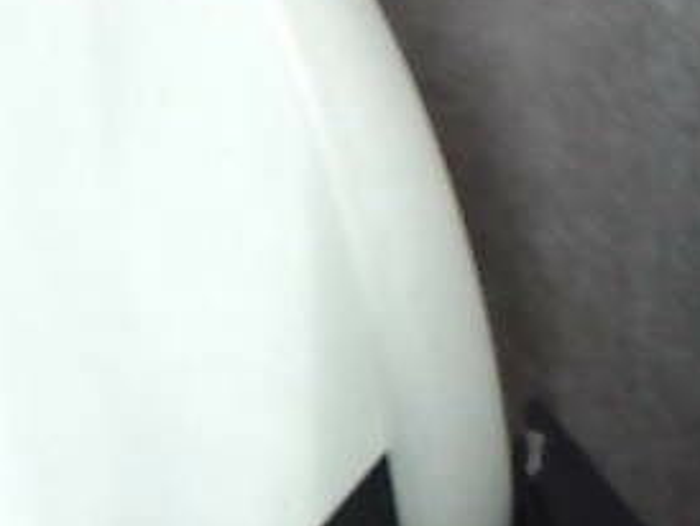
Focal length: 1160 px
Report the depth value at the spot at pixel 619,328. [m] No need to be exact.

0.17

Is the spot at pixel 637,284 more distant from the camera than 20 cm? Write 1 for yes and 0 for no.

0

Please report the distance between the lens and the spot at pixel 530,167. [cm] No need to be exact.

18

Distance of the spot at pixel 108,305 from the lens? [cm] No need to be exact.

21

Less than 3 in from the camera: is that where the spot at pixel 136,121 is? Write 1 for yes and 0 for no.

0

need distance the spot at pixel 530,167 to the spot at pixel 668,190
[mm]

24

